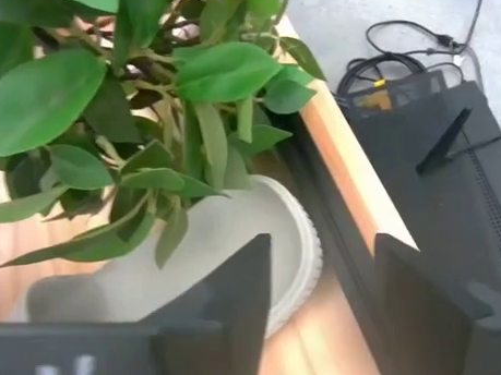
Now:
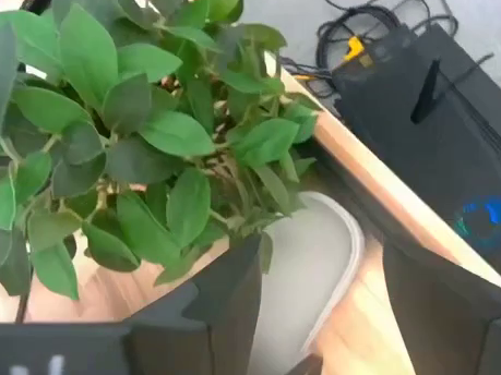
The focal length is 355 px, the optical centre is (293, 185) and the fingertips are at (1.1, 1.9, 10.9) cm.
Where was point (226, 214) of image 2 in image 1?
[125, 153]
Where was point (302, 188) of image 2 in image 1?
[259, 169]
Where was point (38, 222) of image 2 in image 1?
out of view
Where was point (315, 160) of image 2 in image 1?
[291, 140]
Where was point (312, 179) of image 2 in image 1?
[280, 169]
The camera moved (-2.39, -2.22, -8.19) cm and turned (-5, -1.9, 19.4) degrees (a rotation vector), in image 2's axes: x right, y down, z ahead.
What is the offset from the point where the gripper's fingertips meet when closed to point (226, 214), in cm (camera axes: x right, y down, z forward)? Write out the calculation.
Same point in image 1: (125, 153)
Lens distortion: small
With the camera's turn undone = (125, 153) rotated by (5, 1.9, -19.4) degrees = (132, 178)
Disparity in x = 132 − 226 = -94 px
Pixels from centre = 132 − 293 = -161 px
Depth = (focal length × move right − pixels from centre × move ahead) ÷ disparity = (355 × (-2.39) − (-161) × (-8.19)) ÷ (-94) = (-848.45 − 1318.59) ÷ (-94) = -2167.04 ÷ (-94) = 23.1 cm
Right of the camera = (x − centre x) × depth ÷ focal length = (226 − 293) × 23.1 ÷ 355 = -4.4 cm
Down from the camera = (y − centre y) × depth ÷ focal length = (214 − 185) × 23.1 ÷ 355 = 1.9 cm
From the fingertips = (right, down, depth) − fingertips = (-4.4, 1.9, 23.1) − (1.1, 1.9, 10.9) = (-5.5, 0.0, 12.2) cm
Is that point where the fingertips would close? no
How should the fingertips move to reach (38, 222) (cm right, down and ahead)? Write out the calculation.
Same point in image 1: out of view, so can't triangulate
Estimated depth ≈ 16.3 cm
Right of the camera = (x − centre x) × depth ÷ focal length = (38 − 293) × 16.3 ÷ 355 = -11.7 cm
Down from the camera = (y − centre y) × depth ÷ focal length = (222 − 185) × 16.3 ÷ 355 = 1.7 cm
From the fingertips = (right, down, depth) − fingertips = (-11.7, 1.7, 16.3) − (1.1, 1.9, 10.9) = (-12.8, -0.2, 5.4) cm
Is that point where the fingertips would close? no
